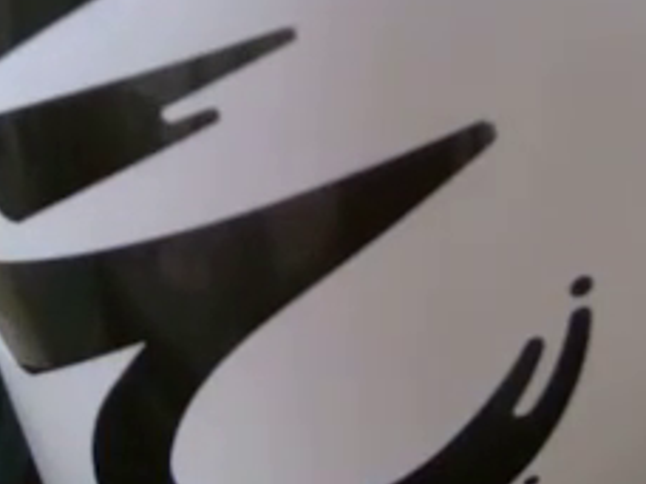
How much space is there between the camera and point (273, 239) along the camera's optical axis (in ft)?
0.187

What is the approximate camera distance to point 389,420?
63 millimetres

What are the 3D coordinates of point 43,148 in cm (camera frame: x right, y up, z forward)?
(-1.8, 0.6, 5.7)

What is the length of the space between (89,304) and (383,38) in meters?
0.026

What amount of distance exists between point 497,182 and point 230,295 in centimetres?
1.8

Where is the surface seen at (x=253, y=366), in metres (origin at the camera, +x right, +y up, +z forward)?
(-0.005, -0.008, 0.061)

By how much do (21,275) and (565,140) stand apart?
37mm

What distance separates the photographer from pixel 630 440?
0.070m

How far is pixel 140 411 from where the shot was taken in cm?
6.5

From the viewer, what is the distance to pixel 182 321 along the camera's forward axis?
0.197 feet

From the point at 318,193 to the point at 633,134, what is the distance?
19 mm

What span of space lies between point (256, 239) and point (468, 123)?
1.4cm

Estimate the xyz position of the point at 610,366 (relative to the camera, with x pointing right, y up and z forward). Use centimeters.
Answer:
(2.0, -0.9, 6.5)

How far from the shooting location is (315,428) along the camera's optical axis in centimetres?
6.3

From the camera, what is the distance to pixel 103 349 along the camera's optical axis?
63 millimetres

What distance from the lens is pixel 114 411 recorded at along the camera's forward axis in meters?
0.066

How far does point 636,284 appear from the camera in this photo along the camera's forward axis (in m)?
0.062
